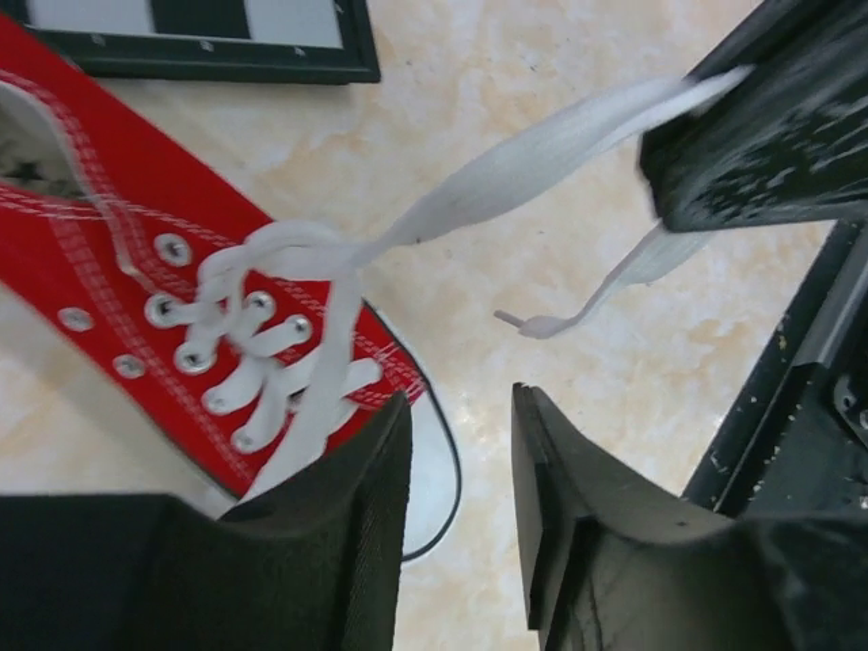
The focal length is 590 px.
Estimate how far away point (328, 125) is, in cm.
26.1
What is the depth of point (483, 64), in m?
0.305
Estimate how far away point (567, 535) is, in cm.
7.3
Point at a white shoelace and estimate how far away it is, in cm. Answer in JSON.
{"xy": [544, 166], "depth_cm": 8.0}
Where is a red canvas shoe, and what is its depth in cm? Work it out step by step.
Location: (257, 360)
Opposite edges: (89, 357), (232, 190)
Size in pixels = √((232 − 89)² + (357 − 190)²) = 220 px
True size ≈ 6.6 cm
Distance from the camera = focal length × true size ÷ size in pixels = 590 × 6.6 ÷ 220 = 17.7 cm
